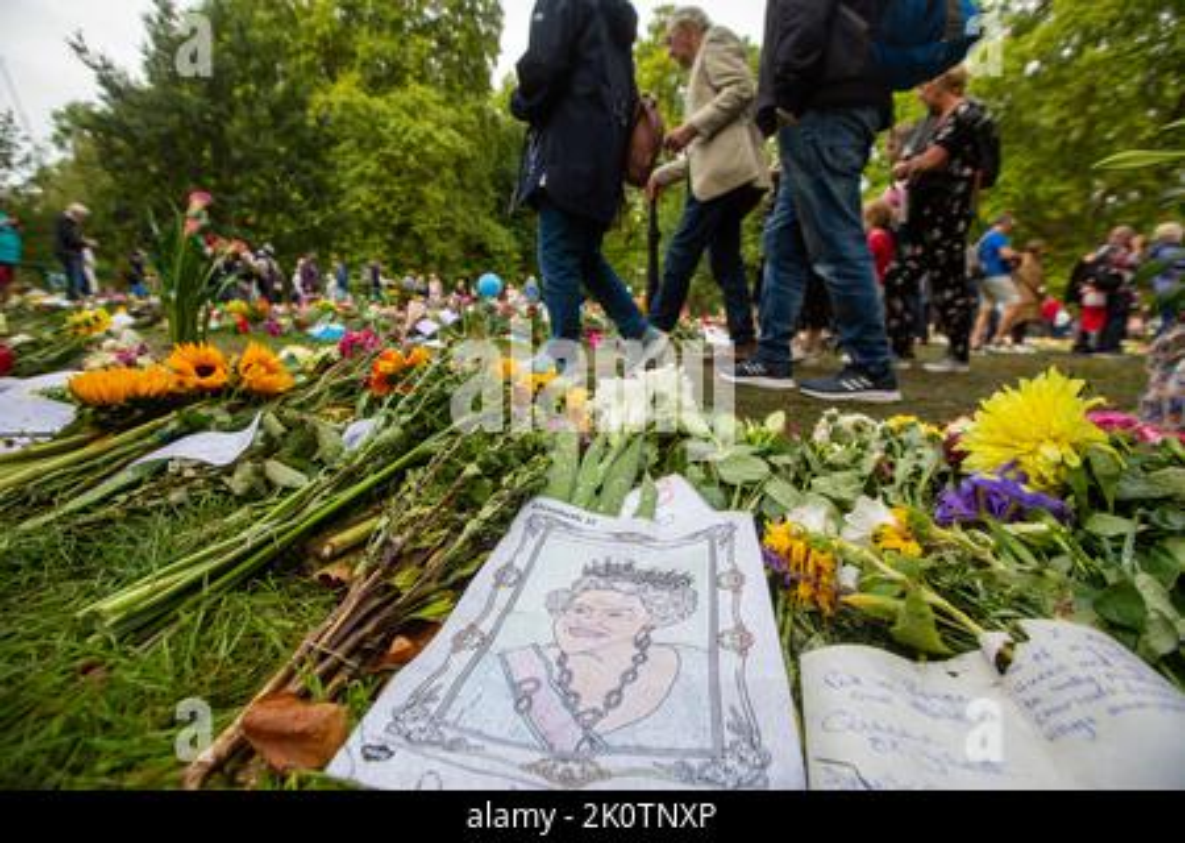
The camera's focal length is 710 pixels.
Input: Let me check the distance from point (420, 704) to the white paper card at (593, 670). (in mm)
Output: 77
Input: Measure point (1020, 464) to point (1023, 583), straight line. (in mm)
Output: 95
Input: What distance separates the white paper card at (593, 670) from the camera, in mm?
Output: 324
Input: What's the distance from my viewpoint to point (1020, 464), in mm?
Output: 410
